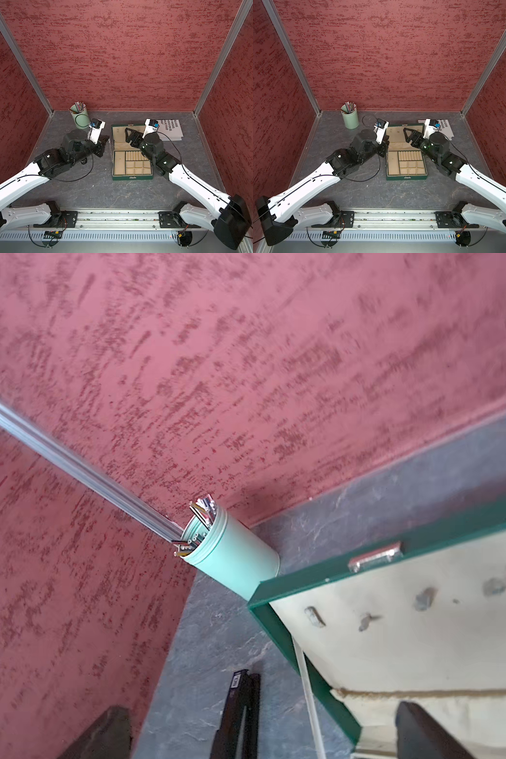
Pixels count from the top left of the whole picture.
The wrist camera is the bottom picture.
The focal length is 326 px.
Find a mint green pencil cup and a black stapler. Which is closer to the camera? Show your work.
Mint green pencil cup: pixel (236, 560), depth ≈ 55.2 cm
Black stapler: pixel (233, 737), depth ≈ 42.3 cm
Compare the depths: 42.3 < 55.2
Closer: black stapler
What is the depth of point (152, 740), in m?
0.61
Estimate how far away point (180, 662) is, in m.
0.68
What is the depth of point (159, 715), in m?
0.64
